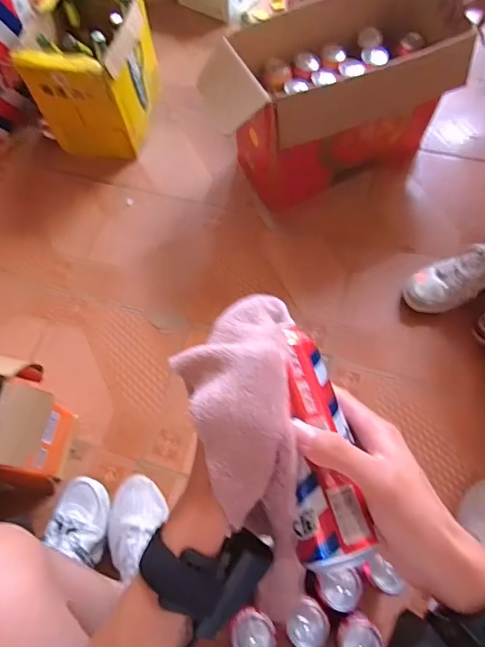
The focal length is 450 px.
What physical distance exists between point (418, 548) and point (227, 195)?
943 mm

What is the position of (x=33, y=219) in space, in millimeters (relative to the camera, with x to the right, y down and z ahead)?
(-537, -269, 1154)

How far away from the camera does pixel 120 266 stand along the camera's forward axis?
1.059 m

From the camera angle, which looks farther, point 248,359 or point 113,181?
point 113,181

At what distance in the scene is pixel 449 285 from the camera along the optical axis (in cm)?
92.6

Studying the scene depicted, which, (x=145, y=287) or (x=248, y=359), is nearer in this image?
(x=248, y=359)

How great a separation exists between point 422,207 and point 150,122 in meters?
0.744

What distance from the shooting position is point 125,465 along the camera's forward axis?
2.879 feet

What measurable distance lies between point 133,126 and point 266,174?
38.8 centimetres

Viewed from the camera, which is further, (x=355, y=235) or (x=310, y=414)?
(x=355, y=235)

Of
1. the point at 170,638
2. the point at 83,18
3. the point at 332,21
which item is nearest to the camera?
the point at 170,638

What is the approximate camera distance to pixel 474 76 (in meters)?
1.266

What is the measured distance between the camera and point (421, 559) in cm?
28.8

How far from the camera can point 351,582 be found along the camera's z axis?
2.100 feet

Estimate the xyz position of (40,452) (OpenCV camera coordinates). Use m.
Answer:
(-0.338, 0.215, 0.763)

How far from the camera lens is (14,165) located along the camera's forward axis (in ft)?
3.926

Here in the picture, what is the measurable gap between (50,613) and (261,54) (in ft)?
3.247

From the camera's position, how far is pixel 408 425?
87.6cm

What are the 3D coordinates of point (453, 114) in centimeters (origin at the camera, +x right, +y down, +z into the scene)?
(58.2, -57.7, 122.4)

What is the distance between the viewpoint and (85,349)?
0.968m

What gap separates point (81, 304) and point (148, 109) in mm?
558

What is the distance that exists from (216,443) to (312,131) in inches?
30.84

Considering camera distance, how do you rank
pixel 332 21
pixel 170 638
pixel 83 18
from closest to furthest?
pixel 170 638, pixel 332 21, pixel 83 18
